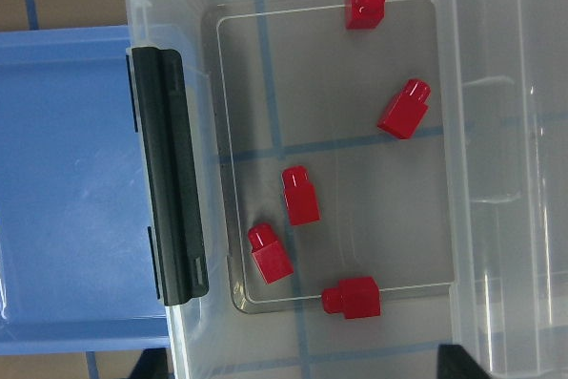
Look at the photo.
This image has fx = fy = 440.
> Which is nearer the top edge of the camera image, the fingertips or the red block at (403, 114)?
The red block at (403, 114).
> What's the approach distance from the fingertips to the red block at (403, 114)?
Around 11.1 inches.
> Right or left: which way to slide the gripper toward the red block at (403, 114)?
Right.
